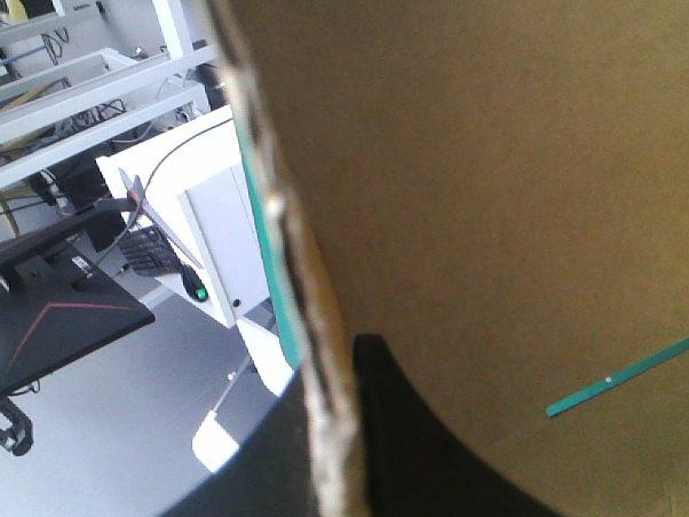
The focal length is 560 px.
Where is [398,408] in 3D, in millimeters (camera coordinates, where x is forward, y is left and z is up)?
(88, -8, -23)

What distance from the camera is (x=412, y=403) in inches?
3.59

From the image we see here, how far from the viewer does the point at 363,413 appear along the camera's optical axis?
91mm

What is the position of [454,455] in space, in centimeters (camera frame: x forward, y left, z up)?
(7.6, -1.4, -2.6)

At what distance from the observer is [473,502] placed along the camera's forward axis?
64mm

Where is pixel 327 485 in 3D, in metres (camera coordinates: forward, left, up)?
(0.071, 0.002, -0.028)

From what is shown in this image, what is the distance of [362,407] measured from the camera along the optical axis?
9.3cm

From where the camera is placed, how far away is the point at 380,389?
0.307 ft

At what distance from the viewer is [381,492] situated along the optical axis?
0.068 m

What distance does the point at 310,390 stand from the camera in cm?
9.3

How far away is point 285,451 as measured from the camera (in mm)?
77

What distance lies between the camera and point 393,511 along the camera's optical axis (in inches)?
2.48
